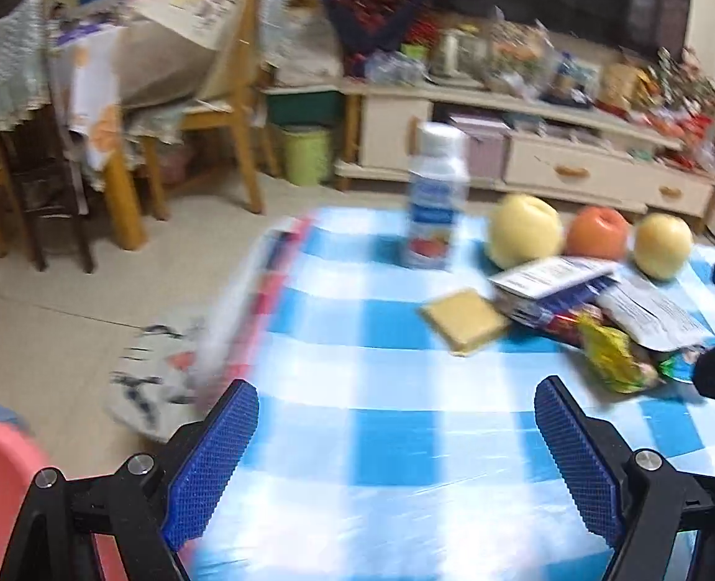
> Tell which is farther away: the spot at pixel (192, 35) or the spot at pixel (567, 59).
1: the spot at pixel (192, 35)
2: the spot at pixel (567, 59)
2
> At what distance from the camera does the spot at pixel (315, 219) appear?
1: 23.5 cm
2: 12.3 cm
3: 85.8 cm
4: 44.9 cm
4
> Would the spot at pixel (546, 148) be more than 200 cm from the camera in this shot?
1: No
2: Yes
1
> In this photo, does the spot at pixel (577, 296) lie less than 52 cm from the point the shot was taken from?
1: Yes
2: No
1
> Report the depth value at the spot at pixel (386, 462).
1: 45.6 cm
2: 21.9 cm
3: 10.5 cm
2
